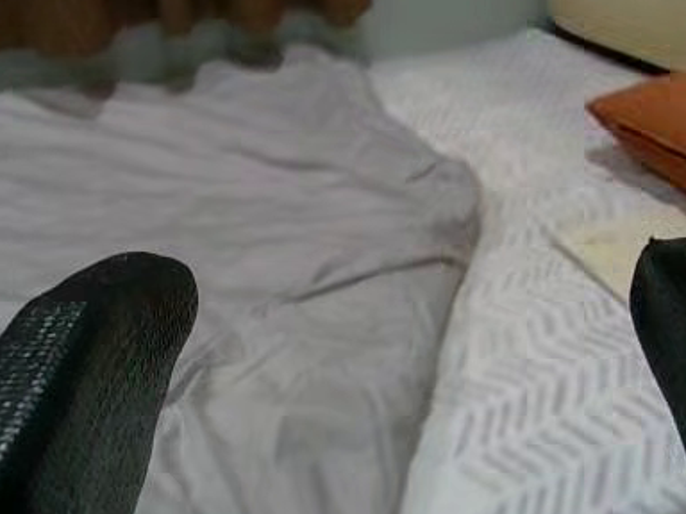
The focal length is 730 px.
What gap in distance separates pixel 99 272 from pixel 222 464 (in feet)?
1.359

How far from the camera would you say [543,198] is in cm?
79.6

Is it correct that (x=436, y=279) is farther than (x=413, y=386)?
Yes

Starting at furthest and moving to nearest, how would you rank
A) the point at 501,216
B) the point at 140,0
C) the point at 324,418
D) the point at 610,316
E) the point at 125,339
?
the point at 140,0, the point at 501,216, the point at 610,316, the point at 324,418, the point at 125,339

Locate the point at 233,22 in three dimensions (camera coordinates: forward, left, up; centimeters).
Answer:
(109.3, 17.1, 36.4)

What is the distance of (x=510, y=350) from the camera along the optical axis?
0.587 metres

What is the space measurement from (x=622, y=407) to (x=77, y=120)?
0.826 meters

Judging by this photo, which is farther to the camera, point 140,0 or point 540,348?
point 140,0

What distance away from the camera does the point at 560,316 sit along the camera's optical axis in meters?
0.619

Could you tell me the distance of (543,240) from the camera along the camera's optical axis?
72.8 cm

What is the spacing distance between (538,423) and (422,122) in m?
0.571

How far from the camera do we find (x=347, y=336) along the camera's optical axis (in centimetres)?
57.6

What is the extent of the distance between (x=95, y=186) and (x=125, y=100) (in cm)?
24.7

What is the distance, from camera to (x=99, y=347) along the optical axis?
0.240ft

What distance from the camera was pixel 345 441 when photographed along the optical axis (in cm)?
48.7

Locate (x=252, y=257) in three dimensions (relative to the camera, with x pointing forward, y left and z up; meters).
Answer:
(0.710, 0.089, 0.000)

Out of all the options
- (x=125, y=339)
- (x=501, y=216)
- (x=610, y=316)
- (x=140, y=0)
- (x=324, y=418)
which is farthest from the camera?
(x=140, y=0)

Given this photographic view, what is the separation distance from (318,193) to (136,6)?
48.2 centimetres

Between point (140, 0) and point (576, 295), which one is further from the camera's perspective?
point (140, 0)

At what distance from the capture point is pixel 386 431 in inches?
19.28

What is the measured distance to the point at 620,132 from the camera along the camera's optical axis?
2.576ft

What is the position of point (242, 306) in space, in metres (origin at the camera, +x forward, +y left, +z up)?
(0.640, 0.089, -0.043)

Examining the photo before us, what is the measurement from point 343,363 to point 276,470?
0.341 feet
